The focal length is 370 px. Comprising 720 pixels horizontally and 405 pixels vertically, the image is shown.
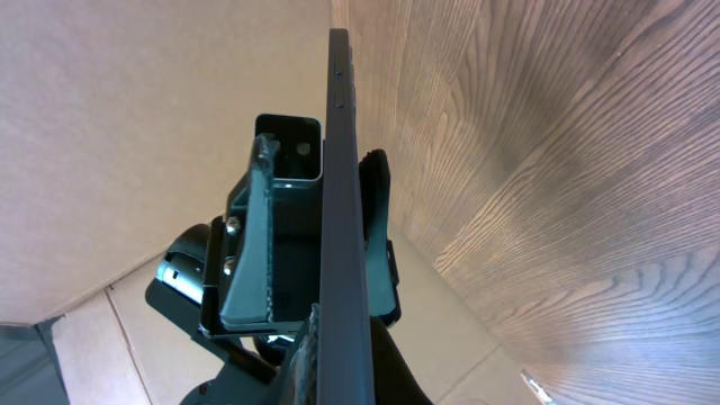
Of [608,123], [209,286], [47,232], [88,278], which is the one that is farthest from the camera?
[88,278]

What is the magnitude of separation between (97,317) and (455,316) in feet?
2.679

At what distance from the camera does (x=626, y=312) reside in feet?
1.418

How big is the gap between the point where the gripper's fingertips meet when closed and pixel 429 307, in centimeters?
81.3

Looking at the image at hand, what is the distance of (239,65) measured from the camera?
0.548 metres

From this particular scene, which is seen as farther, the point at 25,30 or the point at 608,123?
the point at 25,30

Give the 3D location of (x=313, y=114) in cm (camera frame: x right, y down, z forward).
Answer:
(-9.0, -17.9, 75.7)

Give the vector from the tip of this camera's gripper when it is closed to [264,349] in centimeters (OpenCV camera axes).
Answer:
(-5.9, 6.1, 14.0)

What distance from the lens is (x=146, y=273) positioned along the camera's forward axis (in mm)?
852

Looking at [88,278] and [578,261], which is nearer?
[578,261]

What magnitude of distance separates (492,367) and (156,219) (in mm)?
777

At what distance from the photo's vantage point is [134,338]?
0.805 metres

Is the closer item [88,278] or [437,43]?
[437,43]

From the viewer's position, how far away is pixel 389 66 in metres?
0.533

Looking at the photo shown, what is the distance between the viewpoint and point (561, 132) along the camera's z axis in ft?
1.173

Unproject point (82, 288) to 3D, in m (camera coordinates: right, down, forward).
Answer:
(-0.563, 0.180, 0.742)

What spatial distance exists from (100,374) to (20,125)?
60.3cm

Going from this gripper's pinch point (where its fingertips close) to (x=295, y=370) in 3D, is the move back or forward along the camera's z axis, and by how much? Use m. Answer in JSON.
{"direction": "back", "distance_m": 0.028}

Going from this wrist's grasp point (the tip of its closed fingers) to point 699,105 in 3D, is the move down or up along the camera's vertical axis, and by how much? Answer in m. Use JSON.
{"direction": "up", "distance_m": 0.102}

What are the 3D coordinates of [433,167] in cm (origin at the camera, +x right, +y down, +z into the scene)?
(12.7, -5.5, 60.2)

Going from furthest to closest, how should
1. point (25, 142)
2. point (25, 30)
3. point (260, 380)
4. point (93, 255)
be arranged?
point (93, 255) → point (25, 142) → point (25, 30) → point (260, 380)

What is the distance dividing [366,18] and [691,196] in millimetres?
420

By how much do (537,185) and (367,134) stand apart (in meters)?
0.380

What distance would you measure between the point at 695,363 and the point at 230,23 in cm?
68.3

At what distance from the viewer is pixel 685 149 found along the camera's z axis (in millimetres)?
277

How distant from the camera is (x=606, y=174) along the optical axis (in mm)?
345

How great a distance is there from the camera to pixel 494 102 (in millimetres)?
408
